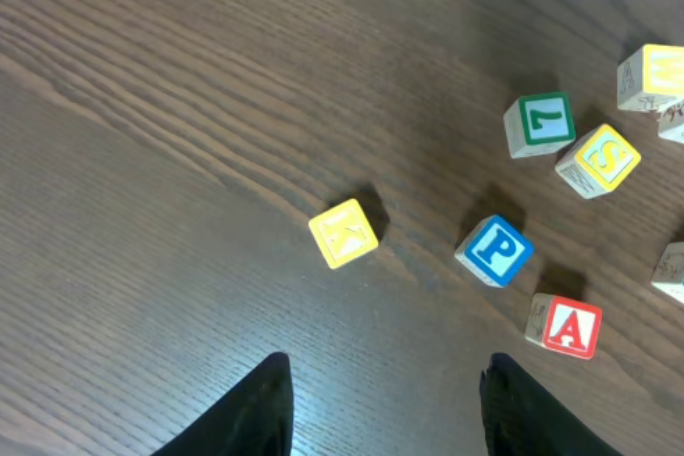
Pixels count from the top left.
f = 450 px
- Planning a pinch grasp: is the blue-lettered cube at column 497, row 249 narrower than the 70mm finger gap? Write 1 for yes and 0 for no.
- 1
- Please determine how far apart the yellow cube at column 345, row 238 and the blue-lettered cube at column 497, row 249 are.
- ~84mm
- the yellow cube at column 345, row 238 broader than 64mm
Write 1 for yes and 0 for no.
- 0
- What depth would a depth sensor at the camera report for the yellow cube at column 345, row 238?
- ~249mm
